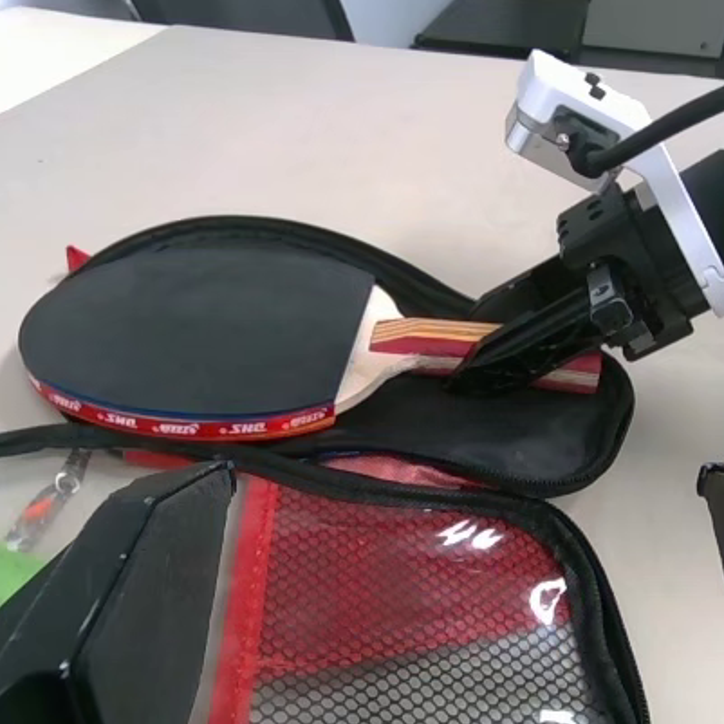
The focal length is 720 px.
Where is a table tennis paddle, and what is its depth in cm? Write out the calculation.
Position in the image: (241, 342)
Edge pixels: (18, 342), (475, 342)
Size in the image = 475 - 18 = 457 px
Physical size ≈ 20.7 cm
Depth = focal length · physical size / size in the image = 720 · 20.7 / 457 = 32.6 cm
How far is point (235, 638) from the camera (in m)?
0.213
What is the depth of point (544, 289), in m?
0.297
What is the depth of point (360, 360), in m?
0.309
